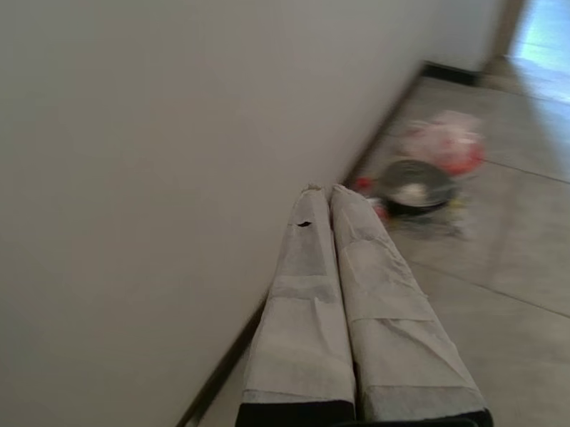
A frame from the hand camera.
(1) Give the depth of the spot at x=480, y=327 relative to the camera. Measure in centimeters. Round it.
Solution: It's 87cm away.
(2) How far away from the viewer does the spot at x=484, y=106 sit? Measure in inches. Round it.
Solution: About 56in from the camera.
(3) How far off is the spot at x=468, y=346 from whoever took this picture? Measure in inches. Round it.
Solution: 33in, roughly.
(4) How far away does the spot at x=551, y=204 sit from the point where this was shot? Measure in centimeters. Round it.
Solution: About 110cm from the camera.
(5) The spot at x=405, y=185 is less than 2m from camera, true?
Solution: Yes.
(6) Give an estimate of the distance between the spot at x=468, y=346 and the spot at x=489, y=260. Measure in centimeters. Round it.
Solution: Close to 22cm.
